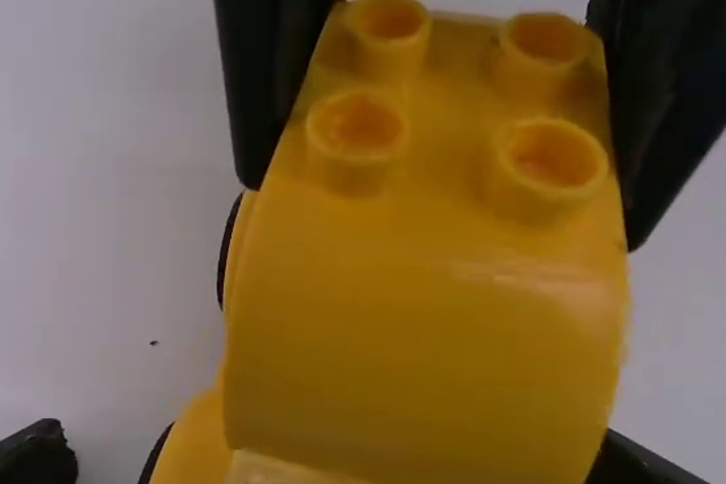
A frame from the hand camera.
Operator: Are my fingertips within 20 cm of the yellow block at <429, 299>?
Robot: yes
